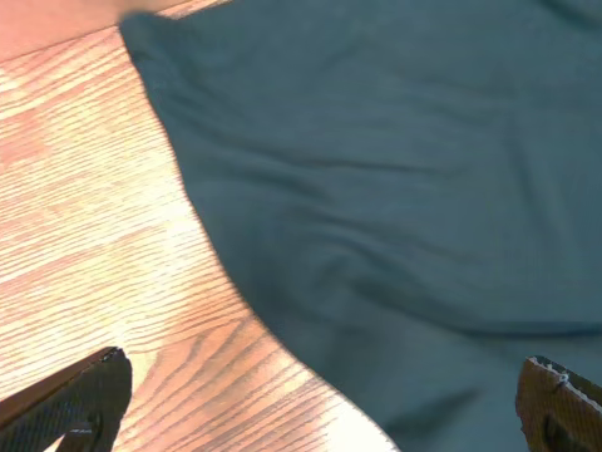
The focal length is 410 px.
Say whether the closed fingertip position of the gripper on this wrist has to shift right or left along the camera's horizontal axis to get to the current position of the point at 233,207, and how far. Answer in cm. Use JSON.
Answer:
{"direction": "left", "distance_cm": 5.6}

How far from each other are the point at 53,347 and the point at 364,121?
287 mm

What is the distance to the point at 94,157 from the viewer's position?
323mm

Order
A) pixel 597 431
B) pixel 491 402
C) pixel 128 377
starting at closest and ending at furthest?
pixel 597 431, pixel 128 377, pixel 491 402

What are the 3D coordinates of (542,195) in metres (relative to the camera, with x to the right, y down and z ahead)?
(0.190, -0.024, 0.307)

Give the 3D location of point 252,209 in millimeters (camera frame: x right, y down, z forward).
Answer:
(-36, -13, 314)

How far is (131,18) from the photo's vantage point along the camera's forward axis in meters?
0.332

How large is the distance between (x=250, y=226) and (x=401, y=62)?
0.179 m

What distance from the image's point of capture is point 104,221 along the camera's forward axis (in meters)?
0.316

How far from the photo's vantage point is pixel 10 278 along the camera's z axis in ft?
1.029

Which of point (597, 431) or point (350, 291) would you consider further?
point (350, 291)

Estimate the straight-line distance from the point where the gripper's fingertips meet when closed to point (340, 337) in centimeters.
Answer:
21.2

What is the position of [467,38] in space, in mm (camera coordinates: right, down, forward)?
(136, -154, 324)

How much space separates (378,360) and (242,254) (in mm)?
128

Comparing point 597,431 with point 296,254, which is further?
point 296,254

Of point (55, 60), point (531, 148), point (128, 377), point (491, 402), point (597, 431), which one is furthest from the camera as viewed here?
point (55, 60)

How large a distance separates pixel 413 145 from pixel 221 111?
15.3 cm

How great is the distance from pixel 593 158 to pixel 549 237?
7.5cm

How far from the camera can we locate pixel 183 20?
33.4 cm

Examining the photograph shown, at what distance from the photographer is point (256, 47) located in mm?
330

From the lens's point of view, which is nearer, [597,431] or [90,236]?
[597,431]

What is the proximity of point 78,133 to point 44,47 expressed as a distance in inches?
2.94

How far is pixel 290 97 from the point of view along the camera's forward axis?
1.061 ft

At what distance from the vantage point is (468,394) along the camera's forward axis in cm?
29.1

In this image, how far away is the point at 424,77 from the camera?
1.056ft

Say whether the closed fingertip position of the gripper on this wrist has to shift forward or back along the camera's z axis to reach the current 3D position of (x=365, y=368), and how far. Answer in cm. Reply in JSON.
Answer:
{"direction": "forward", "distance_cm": 20.2}

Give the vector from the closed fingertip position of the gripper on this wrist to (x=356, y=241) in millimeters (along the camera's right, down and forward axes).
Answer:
(38, -22, 213)
